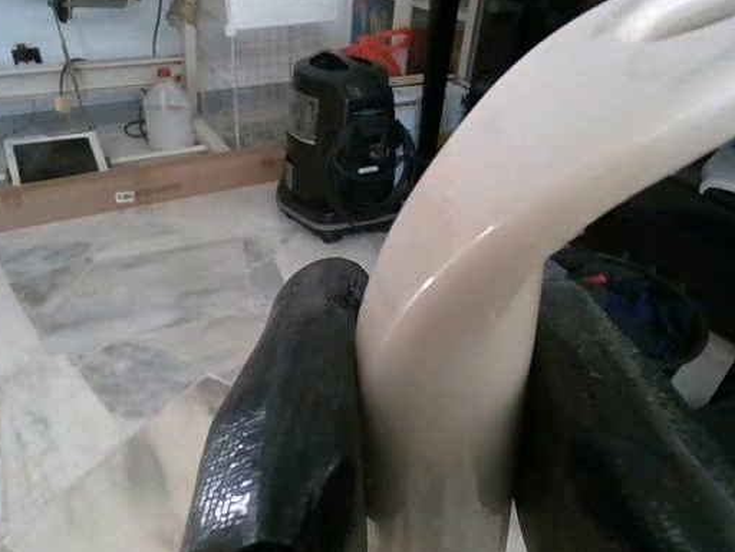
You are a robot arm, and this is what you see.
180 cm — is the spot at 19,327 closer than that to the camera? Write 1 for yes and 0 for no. 1
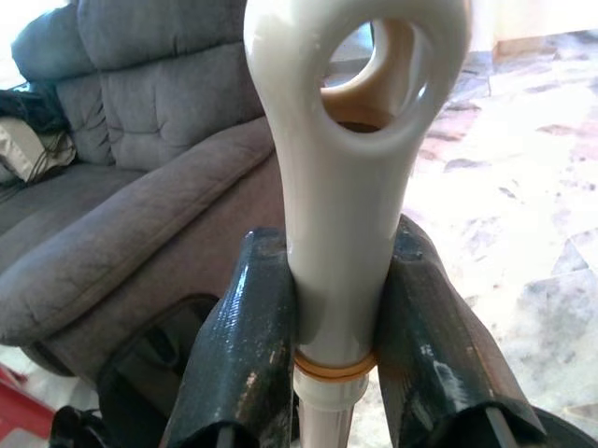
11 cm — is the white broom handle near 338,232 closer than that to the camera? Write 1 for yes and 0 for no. 1
